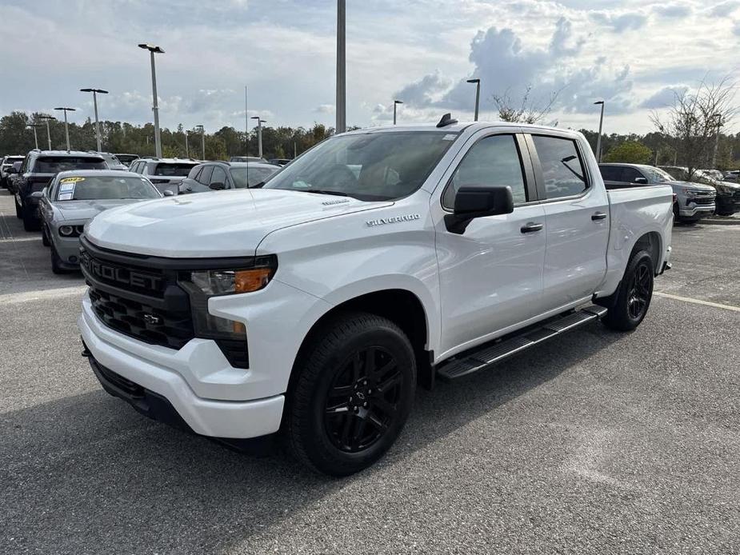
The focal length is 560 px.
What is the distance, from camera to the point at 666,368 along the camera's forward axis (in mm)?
4699

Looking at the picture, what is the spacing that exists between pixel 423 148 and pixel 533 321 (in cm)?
158

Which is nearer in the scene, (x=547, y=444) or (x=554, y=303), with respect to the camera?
(x=547, y=444)

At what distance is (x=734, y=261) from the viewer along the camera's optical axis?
33.4 feet

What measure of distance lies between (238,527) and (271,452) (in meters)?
0.36

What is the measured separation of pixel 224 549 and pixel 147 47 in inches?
1063

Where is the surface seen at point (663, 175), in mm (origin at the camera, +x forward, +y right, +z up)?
(17250, 9052, 3145)

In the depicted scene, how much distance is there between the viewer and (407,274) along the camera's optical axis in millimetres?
3004

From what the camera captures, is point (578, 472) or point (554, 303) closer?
point (578, 472)

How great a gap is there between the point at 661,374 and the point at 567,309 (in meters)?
0.90

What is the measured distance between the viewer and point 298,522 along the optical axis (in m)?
2.62

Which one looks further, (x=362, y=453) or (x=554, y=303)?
(x=554, y=303)

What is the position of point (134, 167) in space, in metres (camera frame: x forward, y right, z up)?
(17.05, -7.17, 3.35)

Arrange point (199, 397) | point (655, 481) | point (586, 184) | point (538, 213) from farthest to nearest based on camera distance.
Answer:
point (586, 184)
point (538, 213)
point (655, 481)
point (199, 397)

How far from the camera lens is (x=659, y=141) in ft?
82.3

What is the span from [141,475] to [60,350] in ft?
7.92

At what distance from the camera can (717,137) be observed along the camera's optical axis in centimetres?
2214

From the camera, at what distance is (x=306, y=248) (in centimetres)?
260

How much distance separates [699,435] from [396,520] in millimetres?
2159

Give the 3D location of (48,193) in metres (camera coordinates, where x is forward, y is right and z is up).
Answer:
(9.41, -5.41, 1.41)

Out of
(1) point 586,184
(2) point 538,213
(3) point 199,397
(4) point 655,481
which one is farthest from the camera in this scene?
(1) point 586,184

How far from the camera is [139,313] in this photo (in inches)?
108

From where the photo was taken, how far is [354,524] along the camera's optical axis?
2.62 metres
